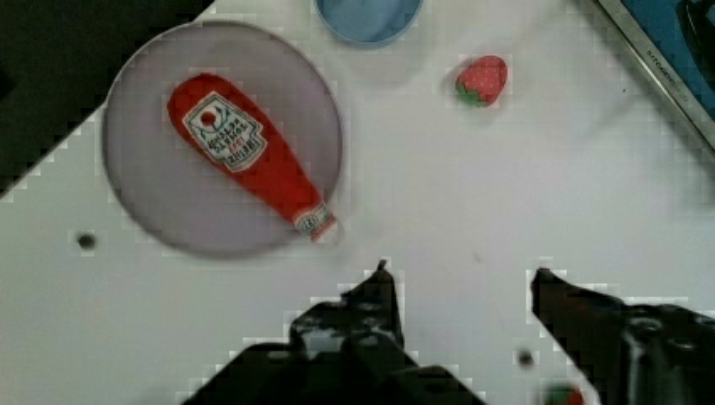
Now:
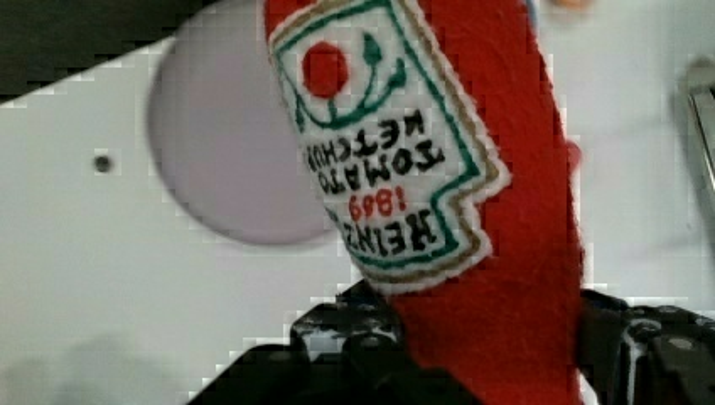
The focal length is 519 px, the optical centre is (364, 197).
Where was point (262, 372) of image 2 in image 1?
on the gripper
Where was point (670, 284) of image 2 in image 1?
[701, 204]
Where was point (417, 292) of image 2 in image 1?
moved
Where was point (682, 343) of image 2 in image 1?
on the gripper
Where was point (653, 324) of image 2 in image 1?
on the gripper
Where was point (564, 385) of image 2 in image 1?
moved
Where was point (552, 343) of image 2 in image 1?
moved
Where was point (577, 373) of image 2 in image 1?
moved
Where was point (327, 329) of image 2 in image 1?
on the gripper
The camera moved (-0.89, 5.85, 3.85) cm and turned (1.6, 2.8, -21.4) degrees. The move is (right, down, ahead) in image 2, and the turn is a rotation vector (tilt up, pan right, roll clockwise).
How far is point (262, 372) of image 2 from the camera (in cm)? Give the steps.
In image 1: it moves with the camera, so can't triangulate
Depth by eye ≈ 9.9 cm
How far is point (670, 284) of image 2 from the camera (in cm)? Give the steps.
In image 1: (701, 204)
Lens distortion: small
Corrected for the turn = (701, 204) rotated by (-1.6, -2.8, 21.4) degrees = (640, 333)
Shift in y = 333 - 284 = 49 px
Pixels from centre = 333 - 197 = 136 px
Depth = (focal length · move down - pixels from centre · move ahead) / shift = (519 · 5.85 - 136 · 3.85) / 49 = (3036.15 - 523.6) / 49 = 2512.55 / 49 = 51.3 cm
